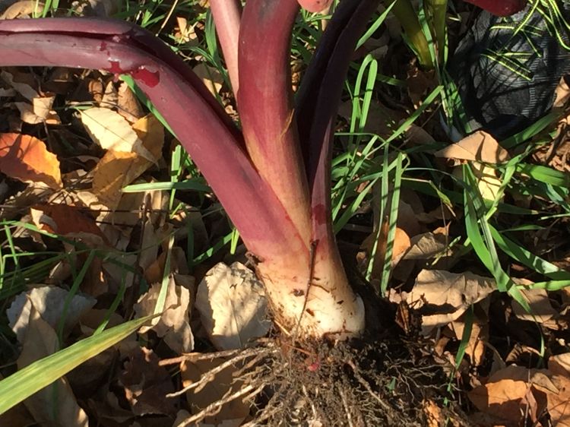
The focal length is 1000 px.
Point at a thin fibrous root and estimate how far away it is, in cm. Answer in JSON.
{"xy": [220, 369], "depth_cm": 73.2}
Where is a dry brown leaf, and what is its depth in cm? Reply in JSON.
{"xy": [58, 389], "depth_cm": 76.4}
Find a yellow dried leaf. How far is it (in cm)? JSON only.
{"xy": [476, 149], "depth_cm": 85.9}
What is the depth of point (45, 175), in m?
0.89
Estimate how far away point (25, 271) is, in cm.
83.6
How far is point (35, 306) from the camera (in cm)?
79.8
